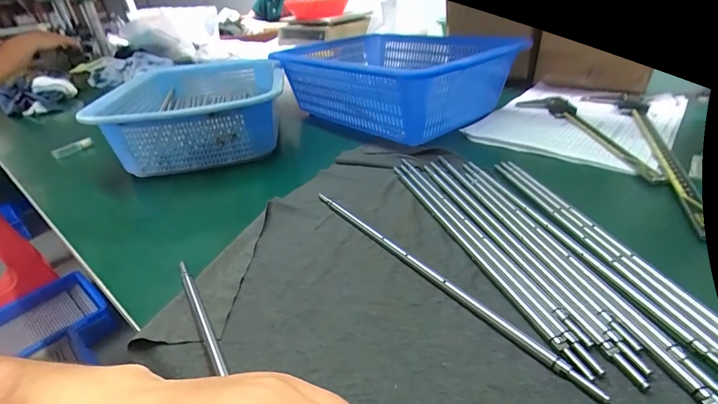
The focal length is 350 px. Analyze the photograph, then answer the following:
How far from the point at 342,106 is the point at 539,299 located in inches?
15.22

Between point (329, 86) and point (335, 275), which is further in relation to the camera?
point (329, 86)

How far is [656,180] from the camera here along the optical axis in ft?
1.144

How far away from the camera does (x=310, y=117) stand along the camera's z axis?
24.23 inches

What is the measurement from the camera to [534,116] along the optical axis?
54.3 cm

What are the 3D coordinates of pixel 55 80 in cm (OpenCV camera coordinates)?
(-67.2, -27.0, 77.5)

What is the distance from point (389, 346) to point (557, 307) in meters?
0.113

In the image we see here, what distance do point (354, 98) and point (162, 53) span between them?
0.754 metres

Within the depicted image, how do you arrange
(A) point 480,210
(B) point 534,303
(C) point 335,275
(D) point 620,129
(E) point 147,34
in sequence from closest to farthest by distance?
(B) point 534,303 → (C) point 335,275 → (A) point 480,210 → (D) point 620,129 → (E) point 147,34

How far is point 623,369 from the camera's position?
0.192 metres

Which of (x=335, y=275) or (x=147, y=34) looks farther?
(x=147, y=34)

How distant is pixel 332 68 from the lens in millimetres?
482

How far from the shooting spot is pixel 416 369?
0.207m

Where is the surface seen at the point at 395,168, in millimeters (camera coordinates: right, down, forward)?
(44, -40, 417)

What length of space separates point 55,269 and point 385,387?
4.698 ft

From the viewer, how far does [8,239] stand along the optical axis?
1.082 metres

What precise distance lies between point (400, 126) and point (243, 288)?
30.8 cm

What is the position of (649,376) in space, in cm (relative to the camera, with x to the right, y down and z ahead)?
(15.6, 9.3, 18.8)

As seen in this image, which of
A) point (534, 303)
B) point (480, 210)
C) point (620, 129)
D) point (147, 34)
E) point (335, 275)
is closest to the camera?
point (534, 303)

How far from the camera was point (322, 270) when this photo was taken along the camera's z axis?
0.936ft

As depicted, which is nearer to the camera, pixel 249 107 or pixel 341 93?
pixel 249 107

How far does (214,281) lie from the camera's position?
0.278 meters

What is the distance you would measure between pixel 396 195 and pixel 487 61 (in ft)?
0.689
